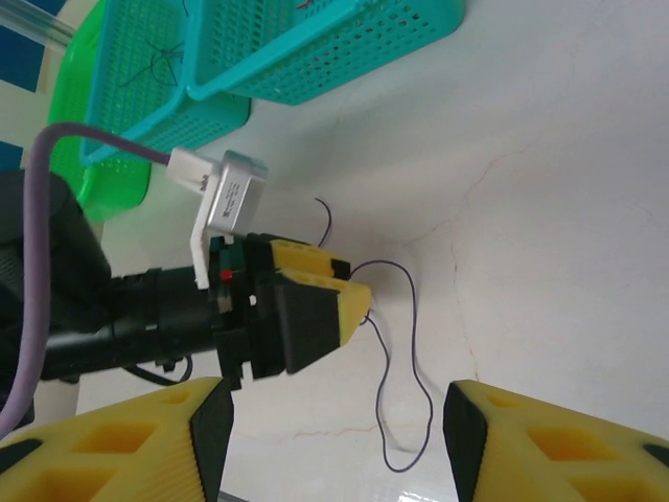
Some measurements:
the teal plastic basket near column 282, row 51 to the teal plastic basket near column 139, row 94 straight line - 40.4 cm
